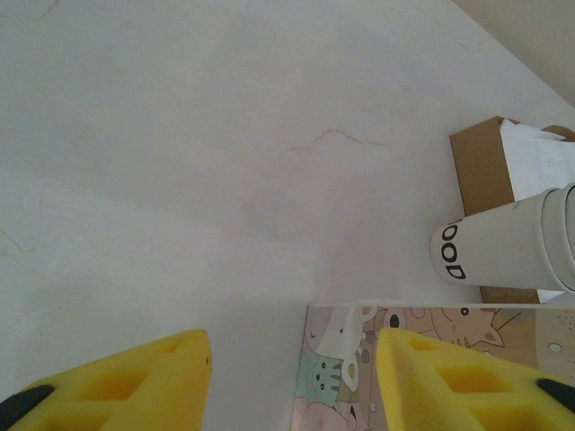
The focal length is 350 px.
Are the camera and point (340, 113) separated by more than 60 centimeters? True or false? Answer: False.
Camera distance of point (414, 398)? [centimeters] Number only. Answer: 6.7
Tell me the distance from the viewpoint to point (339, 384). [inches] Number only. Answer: 8.6
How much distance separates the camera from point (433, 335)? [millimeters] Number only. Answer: 172
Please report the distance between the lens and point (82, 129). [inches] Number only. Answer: 8.5
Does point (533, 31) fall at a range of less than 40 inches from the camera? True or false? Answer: True.
